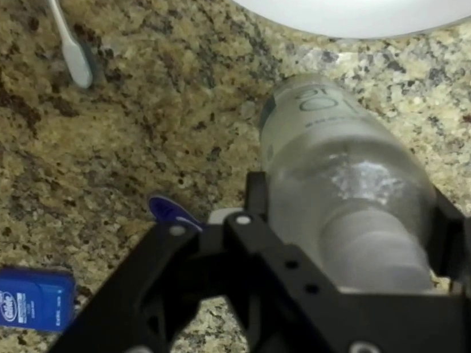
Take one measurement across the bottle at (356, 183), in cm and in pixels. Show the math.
Real span ≈ 5.2 cm
Opposite edges: (267, 183), (430, 183)
Span in the image = 430 - 267 = 163 px
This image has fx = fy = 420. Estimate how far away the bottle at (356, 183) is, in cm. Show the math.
Distance = focal length · real span / span in the image = 420 · 5.2 / 163 = 13.4 cm
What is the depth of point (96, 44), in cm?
23.5
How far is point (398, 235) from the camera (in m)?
0.108
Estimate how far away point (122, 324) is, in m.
0.081
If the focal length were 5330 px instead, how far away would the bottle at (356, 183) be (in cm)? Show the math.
Distance = focal length · real span / span in the image = 5330 · 5.2 / 163 = 170.0 cm
